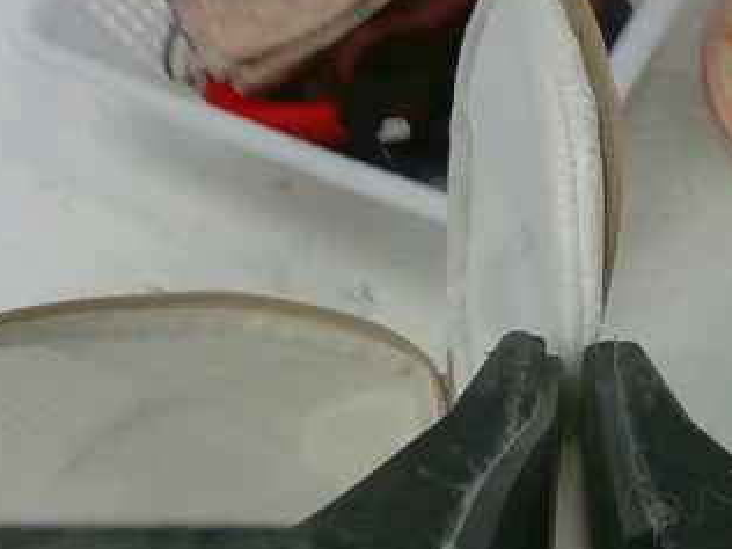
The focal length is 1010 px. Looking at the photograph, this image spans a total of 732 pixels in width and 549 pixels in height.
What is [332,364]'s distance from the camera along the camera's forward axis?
1.060 feet

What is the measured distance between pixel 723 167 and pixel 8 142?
0.458 m

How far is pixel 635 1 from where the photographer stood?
0.512 meters

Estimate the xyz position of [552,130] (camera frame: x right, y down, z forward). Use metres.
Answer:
(0.028, -0.022, 0.148)

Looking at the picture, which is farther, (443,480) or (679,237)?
(679,237)

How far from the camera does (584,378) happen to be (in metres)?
0.126

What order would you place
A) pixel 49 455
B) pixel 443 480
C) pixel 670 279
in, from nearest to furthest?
pixel 443 480
pixel 49 455
pixel 670 279

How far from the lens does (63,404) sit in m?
0.313

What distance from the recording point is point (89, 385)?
1.029 feet

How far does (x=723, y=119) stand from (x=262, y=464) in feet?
0.996

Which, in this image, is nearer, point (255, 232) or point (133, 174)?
point (255, 232)

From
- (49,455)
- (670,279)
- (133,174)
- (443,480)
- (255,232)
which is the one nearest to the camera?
(443,480)

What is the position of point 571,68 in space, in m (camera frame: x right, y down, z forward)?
(0.031, -0.031, 0.149)

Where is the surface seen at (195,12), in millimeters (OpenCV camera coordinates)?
(-83, -134, 538)

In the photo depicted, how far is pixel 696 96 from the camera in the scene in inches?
21.46

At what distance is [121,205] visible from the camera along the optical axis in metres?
0.652

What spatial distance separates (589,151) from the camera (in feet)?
0.480

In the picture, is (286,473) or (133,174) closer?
(286,473)

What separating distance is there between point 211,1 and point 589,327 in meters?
0.433

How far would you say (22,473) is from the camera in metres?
0.310

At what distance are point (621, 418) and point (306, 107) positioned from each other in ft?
1.357

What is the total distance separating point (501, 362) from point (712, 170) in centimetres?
43.4

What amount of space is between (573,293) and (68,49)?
1.589ft
